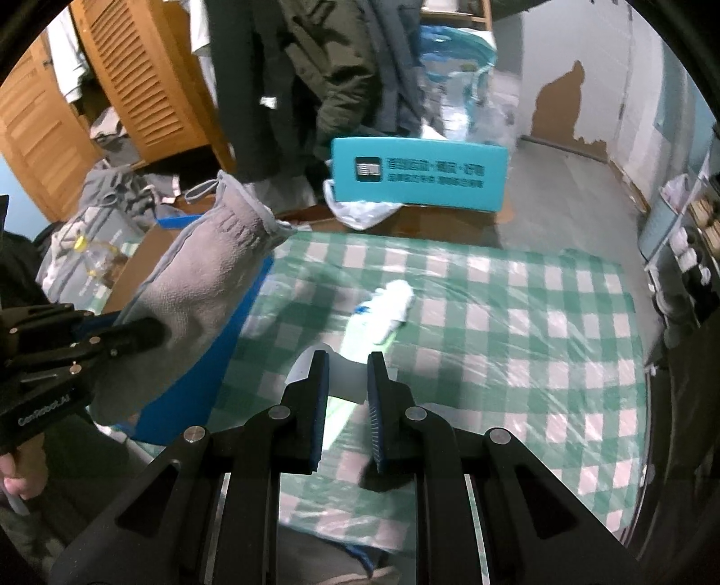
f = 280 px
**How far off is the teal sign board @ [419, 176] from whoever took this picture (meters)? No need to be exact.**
0.49

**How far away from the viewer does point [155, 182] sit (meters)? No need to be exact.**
0.89

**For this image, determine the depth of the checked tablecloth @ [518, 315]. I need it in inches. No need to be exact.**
13

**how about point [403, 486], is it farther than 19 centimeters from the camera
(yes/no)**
yes

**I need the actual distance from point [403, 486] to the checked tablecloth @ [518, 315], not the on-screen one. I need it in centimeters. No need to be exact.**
26

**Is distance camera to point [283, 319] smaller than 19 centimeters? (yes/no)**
no

